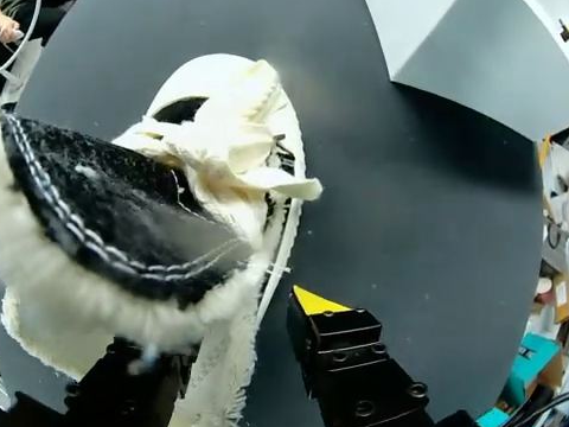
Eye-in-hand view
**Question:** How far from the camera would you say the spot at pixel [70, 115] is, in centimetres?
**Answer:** It's 14.1 cm away.

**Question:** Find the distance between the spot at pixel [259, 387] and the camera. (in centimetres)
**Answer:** About 14.7 cm.

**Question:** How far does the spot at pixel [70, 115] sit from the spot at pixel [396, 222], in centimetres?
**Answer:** Best guess: 27.5 cm.

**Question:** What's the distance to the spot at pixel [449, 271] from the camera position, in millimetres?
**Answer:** Around 173 mm.

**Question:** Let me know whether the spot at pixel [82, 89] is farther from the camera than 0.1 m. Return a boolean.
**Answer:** True

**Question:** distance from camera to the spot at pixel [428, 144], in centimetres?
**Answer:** Roughly 18.0 cm.

